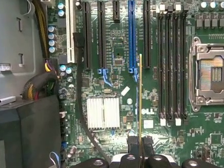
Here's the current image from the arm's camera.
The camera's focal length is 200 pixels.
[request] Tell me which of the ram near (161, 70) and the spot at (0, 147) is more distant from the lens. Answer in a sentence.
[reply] Seen from the camera, of the ram near (161, 70) and the spot at (0, 147) the further one is the ram near (161, 70).
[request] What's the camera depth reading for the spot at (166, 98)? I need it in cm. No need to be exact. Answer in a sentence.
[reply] Measured from the camera, the spot at (166, 98) is 28 centimetres away.
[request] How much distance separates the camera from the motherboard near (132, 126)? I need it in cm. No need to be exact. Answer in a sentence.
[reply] The camera sees the motherboard near (132, 126) at a depth of 28 centimetres.
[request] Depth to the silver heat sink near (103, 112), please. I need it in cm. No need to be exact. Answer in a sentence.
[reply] The depth of the silver heat sink near (103, 112) is 28 centimetres.
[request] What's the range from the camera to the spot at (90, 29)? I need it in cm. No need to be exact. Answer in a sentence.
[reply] The depth of the spot at (90, 29) is 28 centimetres.
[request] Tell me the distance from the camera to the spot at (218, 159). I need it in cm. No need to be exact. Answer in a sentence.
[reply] The camera is separated from the spot at (218, 159) by 28 centimetres.
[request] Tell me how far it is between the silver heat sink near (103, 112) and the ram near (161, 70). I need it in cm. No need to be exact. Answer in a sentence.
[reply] The silver heat sink near (103, 112) and the ram near (161, 70) are 10 centimetres apart.
